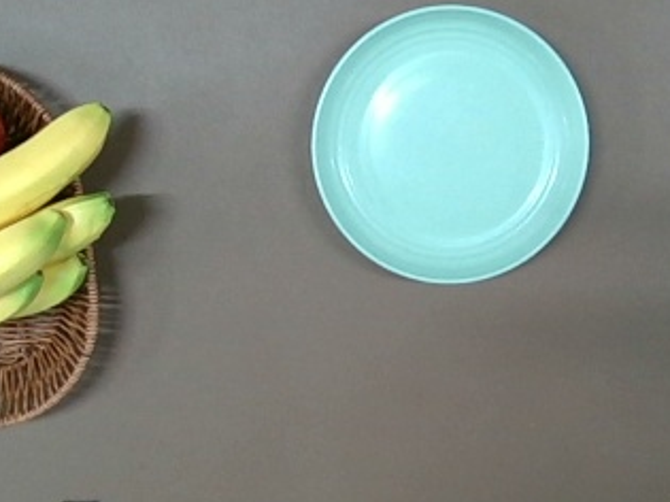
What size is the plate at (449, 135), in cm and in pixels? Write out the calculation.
Real span ≈ 19.9 cm
Edge pixels: (450, 5), (450, 281)
Span in pixels = 281 - 5 = 276 px
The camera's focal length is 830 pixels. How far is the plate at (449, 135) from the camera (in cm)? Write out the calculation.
Depth = focal length * real span / span in pixels = 830 * 19.9 / 276 = 59.8 cm
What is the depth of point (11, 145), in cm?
60.0
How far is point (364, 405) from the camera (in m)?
0.653
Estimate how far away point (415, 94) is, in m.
0.606
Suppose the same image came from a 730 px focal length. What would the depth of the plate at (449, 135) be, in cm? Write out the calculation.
Depth = focal length * real span / span in pixels = 730 * 19.9 / 276 = 52.6 cm
